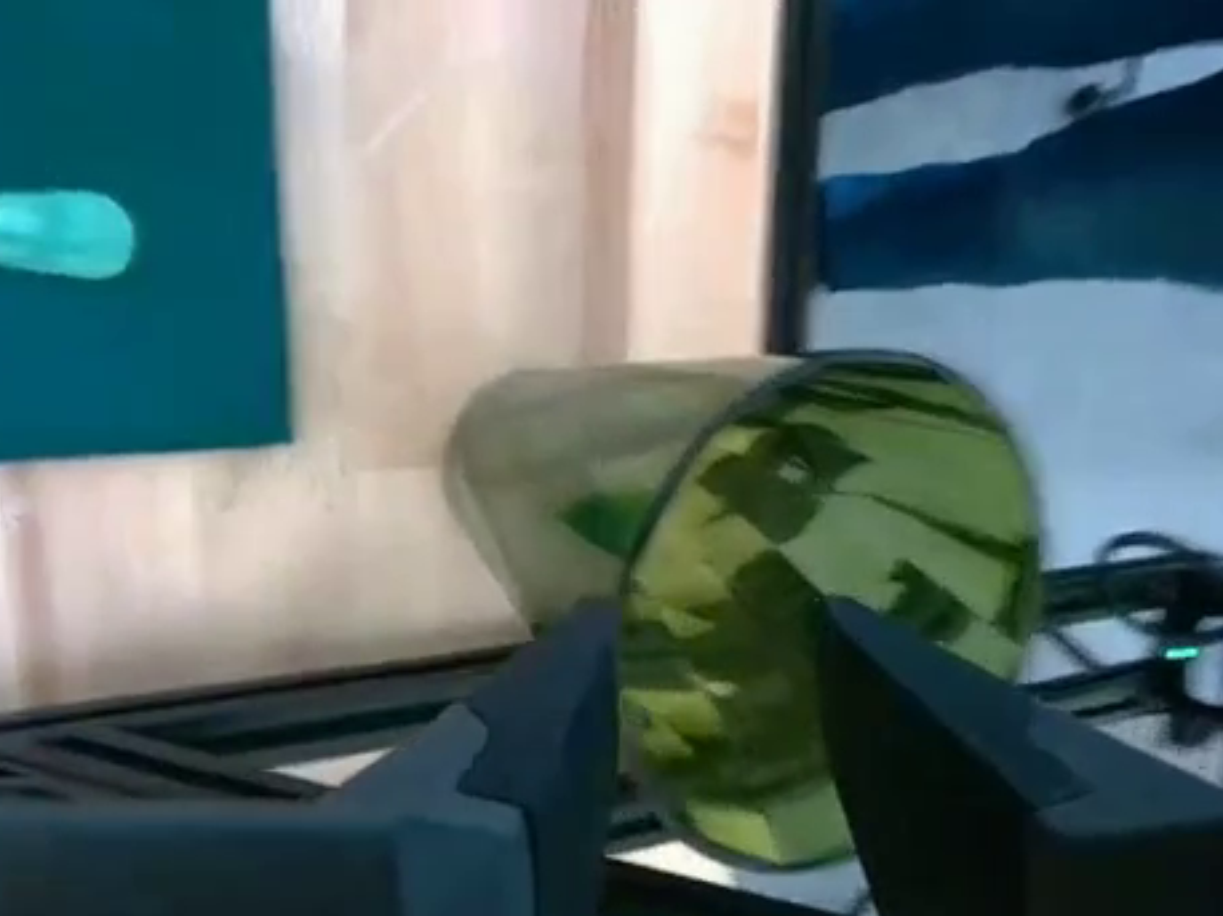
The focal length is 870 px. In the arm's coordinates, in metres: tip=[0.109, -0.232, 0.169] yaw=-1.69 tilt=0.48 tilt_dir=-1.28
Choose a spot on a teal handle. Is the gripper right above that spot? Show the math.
Teal handle: pixel (52, 231)
Going straight down, the gripper lands at: (471, 488)
Offset right in the image ≈ -0.092 m
Offset up in the image ≈ 0.065 m
Image right, in the arm's axes = (cos(yaw), sin(yaw)) = (cos(-1.69), sin(-1.69)) = (-0.119, -0.993)
Image up, in the arm's axes = (-sin(yaw), cos(yaw)) = (0.993, -0.119)
Move = offset right × image right + offset up × image up = -0.092 × (-0.119, -0.993) + 0.065 × (0.993, -0.119) = (0.075, 0.084) m
Target = tip + move = (0.109, -0.232) + (0.075, 0.084) = (0.184, -0.148) m
Length of the move = √(0.075² + 0.084²) = 0.113 m
Lined up (within 0.02 m)? 0.113 ≥ 0.02, so no
